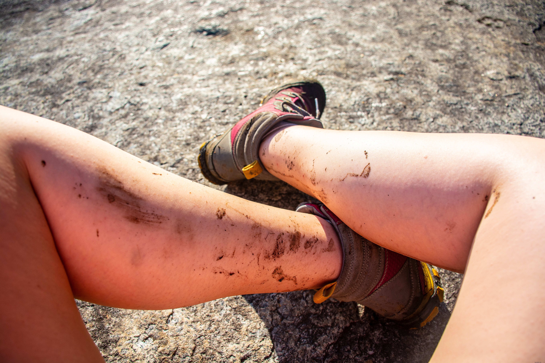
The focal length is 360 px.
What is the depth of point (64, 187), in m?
0.315
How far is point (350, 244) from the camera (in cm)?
43.1
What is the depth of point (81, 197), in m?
0.319
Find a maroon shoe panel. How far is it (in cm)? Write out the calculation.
Location: (390, 267)
Opposite edges: (368, 296), (398, 253)
Size in pixels = √((398 - 368)² + (296 - 253)²) = 52 px
Real size ≈ 6.5 cm
Depth = focal length · real size / size in pixels = 360 · 6.5 / 52 = 45.0 cm
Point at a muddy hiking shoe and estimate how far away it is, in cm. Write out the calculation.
Location: (380, 277)
Opposite edges: (296, 209), (435, 315)
Size in pixels = √((435 - 296)² + (315 - 209)²) = 175 px
Real size ≈ 21.7 cm
Depth = focal length · real size / size in pixels = 360 · 21.7 / 175 = 44.6 cm
